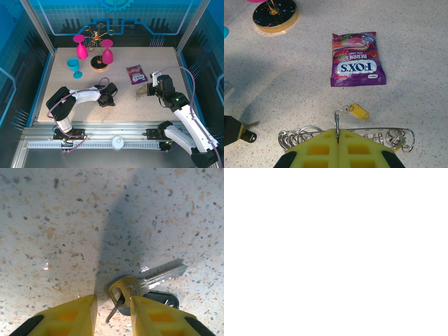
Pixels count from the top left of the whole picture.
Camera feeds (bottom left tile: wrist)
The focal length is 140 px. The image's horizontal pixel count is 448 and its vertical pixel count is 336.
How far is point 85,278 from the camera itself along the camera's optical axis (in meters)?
0.085

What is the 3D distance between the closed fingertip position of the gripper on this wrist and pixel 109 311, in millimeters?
11

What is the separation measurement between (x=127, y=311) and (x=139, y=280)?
1.05 inches

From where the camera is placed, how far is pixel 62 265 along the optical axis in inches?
3.13

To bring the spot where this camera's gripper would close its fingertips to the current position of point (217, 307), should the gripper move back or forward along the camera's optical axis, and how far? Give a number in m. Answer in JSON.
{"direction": "forward", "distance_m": 0.021}

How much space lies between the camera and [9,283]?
7.9cm

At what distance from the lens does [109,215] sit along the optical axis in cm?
7.3

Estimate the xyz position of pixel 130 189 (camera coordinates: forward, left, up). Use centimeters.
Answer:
(7.0, -0.9, 3.2)

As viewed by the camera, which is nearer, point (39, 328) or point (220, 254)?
point (39, 328)

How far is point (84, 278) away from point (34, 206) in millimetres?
48

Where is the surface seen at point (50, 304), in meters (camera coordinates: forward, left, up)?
(0.088, 0.040, -0.034)

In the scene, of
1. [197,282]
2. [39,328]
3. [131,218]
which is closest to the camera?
[39,328]

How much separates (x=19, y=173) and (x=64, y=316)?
0.236 ft

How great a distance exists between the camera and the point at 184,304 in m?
0.107

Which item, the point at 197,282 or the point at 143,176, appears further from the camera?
the point at 197,282

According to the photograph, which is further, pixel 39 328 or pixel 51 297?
pixel 51 297

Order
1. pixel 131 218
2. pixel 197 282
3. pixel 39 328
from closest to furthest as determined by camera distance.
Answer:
pixel 39 328, pixel 131 218, pixel 197 282

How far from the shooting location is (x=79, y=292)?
0.289 ft

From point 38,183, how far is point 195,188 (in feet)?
0.265

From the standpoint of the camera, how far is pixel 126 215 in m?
0.074

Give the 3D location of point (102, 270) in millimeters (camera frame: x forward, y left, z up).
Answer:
(85, 6, -12)

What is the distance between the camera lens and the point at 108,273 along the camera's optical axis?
8.6cm

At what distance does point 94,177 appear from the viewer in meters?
0.065

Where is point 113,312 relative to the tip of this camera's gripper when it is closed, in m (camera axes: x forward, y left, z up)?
(0.005, 0.001, -0.009)

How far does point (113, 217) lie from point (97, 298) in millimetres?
55

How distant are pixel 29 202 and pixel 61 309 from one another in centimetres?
5.6

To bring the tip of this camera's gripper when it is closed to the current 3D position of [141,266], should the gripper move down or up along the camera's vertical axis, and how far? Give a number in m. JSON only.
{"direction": "up", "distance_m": 0.025}
